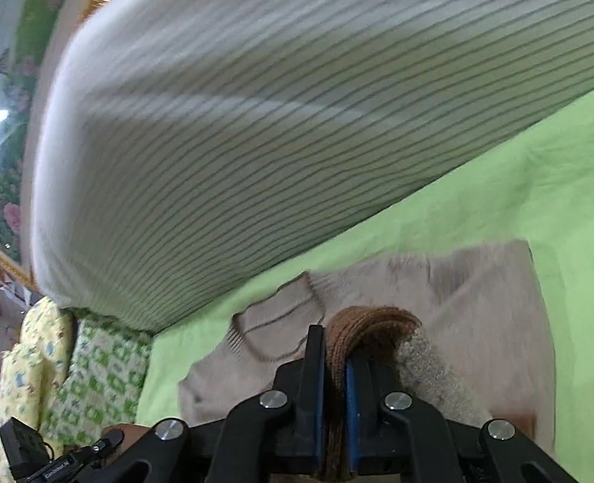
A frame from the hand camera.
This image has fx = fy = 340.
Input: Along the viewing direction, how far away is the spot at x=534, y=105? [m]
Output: 0.197 metres
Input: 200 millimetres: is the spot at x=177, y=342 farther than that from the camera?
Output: yes
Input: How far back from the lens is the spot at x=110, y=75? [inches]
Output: 9.4 inches
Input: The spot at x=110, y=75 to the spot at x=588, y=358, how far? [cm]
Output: 40.4 centimetres
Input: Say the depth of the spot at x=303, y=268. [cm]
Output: 32.8 centimetres
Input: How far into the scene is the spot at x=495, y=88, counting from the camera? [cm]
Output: 19.9 centimetres
